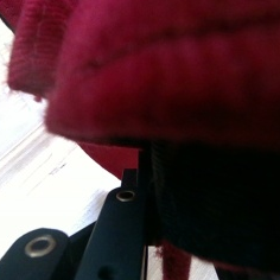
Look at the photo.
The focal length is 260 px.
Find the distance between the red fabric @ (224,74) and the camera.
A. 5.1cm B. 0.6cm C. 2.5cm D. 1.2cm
A

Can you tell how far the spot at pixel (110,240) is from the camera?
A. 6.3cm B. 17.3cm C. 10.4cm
A

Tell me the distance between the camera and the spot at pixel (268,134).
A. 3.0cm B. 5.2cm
B

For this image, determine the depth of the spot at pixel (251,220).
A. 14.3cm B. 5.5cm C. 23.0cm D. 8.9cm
B

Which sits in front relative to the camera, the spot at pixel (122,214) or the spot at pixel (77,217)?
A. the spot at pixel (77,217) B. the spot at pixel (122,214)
B

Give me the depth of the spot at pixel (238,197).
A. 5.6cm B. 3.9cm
A

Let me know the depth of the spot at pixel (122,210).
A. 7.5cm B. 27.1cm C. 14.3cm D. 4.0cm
A

